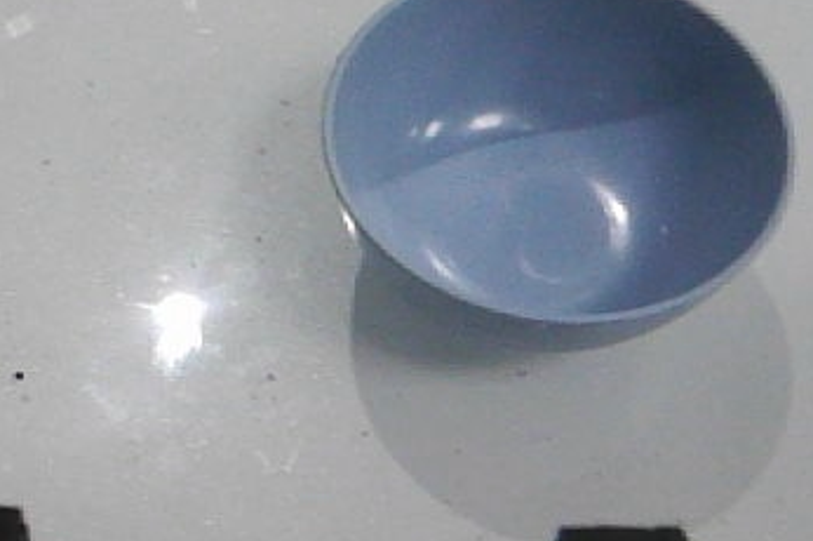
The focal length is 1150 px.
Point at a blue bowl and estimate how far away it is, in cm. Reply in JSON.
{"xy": [558, 139], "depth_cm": 39.0}
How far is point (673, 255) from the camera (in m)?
0.35
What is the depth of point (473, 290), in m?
0.36
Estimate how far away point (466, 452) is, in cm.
34.1
